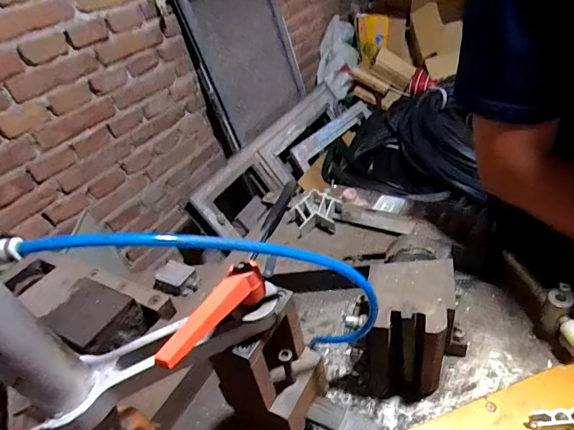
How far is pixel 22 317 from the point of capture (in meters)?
0.251

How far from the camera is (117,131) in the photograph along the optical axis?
4.067 ft

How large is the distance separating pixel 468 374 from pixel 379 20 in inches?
72.74

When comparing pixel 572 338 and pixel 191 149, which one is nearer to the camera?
pixel 572 338

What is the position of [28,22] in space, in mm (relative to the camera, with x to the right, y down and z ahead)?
(-596, -448, 990)

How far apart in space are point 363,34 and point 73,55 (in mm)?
1443

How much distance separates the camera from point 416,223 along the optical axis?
0.641 metres

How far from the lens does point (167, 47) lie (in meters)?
1.316

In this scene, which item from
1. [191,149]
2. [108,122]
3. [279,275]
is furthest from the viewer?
[191,149]

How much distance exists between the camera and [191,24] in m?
1.302

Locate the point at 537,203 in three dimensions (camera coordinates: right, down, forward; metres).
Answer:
(0.315, -0.015, 0.490)

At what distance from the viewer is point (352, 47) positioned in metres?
2.049

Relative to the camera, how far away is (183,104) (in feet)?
4.653

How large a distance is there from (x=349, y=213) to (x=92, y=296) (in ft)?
1.348

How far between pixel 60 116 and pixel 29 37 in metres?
0.196

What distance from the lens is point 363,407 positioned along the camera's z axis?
48.4 cm

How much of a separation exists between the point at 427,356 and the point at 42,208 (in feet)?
3.397

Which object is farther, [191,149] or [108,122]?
[191,149]

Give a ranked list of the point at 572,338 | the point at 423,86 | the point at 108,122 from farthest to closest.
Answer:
the point at 423,86 → the point at 108,122 → the point at 572,338

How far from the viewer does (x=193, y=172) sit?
4.990ft

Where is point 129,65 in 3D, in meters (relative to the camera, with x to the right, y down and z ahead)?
(-0.459, -0.440, 1.232)

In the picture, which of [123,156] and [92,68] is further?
[123,156]

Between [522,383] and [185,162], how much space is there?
126.6 centimetres
